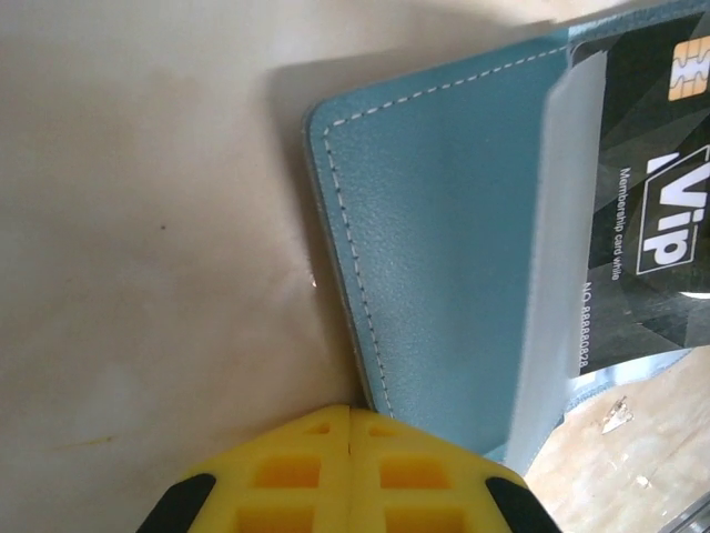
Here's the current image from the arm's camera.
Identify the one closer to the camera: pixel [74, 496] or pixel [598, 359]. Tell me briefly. Between pixel [598, 359] and pixel [74, 496], the nearer to the camera turns out to be pixel [74, 496].
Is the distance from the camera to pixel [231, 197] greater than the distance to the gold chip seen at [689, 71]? No.
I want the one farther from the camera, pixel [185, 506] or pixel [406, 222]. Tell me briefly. Of pixel [185, 506] and pixel [406, 222], the one sitting further away is pixel [406, 222].
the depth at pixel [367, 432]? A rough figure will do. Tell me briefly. The range from the camera to pixel [367, 432] is 3 inches.
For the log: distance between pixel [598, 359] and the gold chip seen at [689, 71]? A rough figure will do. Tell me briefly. The 3D distance between pixel [598, 359] and the gold chip seen at [689, 71] comes to 3 inches.
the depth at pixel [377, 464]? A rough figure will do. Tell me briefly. The camera sees pixel [377, 464] at a depth of 3 inches.
